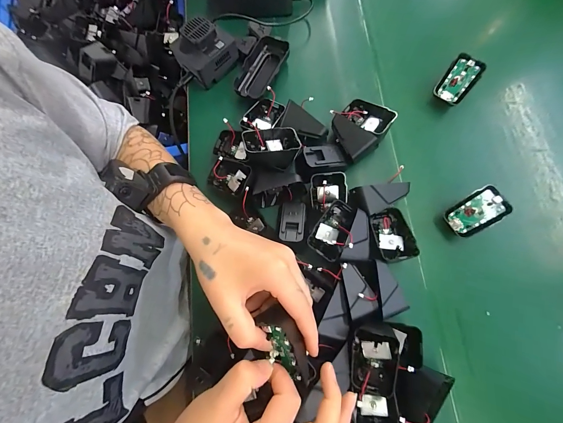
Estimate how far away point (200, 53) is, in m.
0.40
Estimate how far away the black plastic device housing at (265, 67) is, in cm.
43.8
